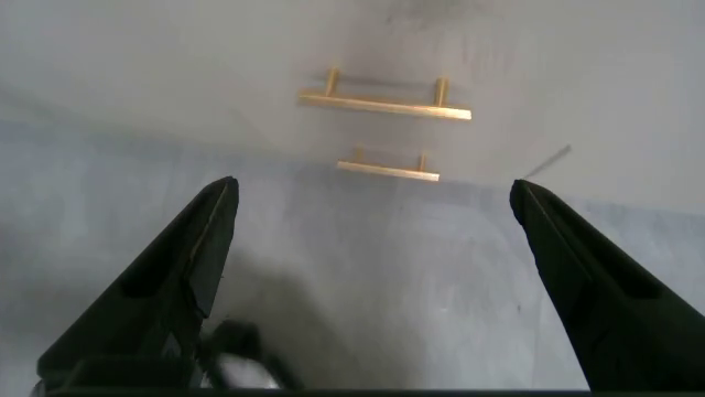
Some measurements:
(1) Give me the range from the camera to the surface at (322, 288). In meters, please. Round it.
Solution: About 0.71 m
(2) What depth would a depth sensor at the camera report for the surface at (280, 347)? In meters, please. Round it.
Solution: About 0.71 m
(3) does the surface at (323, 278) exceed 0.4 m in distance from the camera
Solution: Yes
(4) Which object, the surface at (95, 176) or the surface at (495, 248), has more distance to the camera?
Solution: The surface at (95, 176)
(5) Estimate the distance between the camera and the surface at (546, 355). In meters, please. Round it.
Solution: About 0.62 m
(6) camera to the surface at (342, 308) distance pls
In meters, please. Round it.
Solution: About 0.70 m
